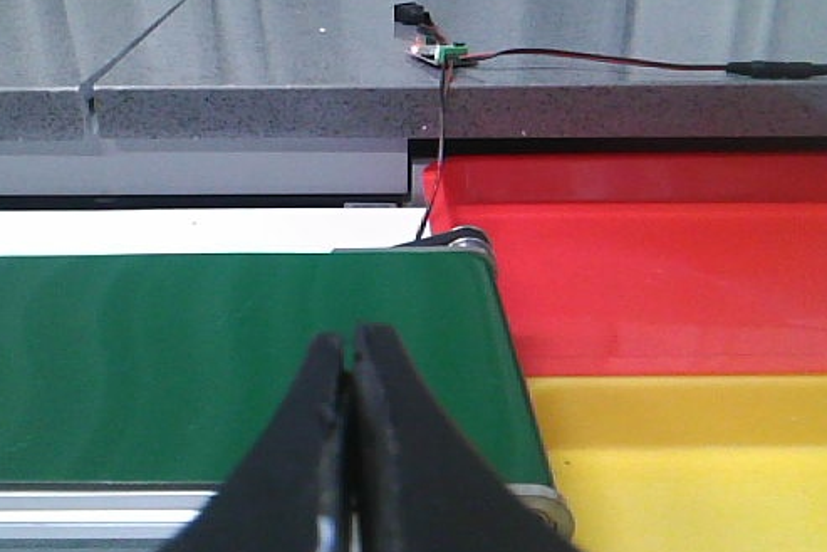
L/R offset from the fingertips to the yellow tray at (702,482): 146 mm right
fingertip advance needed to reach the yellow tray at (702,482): 185 mm
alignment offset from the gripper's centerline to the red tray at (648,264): 185 mm right / 168 mm down
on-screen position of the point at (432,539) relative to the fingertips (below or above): below
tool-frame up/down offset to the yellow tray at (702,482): 175 mm down
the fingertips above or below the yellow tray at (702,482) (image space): above
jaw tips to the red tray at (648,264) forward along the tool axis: 369 mm
